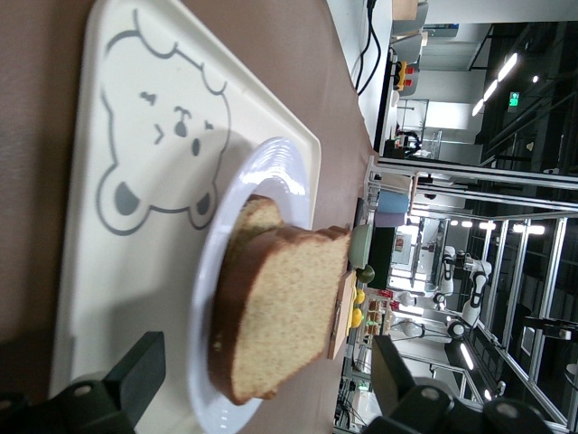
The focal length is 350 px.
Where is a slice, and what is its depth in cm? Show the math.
Pixel: (269, 330)
Endpoints: (253, 396), (292, 227)
Span in pixels = sqrt((292 - 253)^2 + (396 - 227)^2) = 173 px
Physical span: about 11.0 cm
Distance from the camera = focal length * physical span / span in pixels = 350 * 11.0 / 173 = 22.3 cm
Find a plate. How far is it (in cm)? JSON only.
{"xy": [274, 172], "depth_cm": 27.0}
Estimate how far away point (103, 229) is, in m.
0.155
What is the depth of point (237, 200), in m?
0.208
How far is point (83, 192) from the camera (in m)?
0.142
